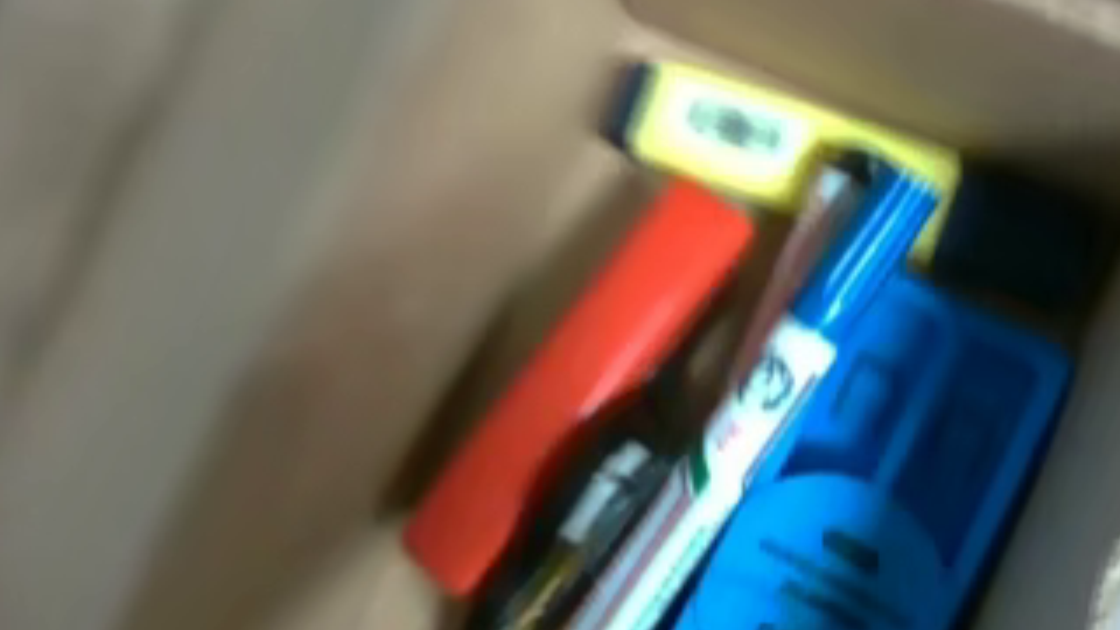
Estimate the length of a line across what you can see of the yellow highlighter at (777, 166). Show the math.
Actual size ≈ 2.6 cm
Opposite edges: (764, 205), (800, 99)
Size in pixels = sqrt((800 - 764)^2 + (205 - 99)^2) = 112 px
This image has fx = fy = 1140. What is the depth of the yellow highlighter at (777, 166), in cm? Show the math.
Depth = focal length * actual size / size in pixels = 1140 * 2.6 / 112 = 26.5 cm
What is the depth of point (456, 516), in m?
0.238
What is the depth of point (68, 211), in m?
0.281
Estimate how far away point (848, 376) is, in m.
0.250
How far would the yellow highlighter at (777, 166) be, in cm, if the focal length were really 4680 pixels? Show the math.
Depth = focal length * actual size / size in pixels = 4680 * 2.6 / 112 = 108.6 cm
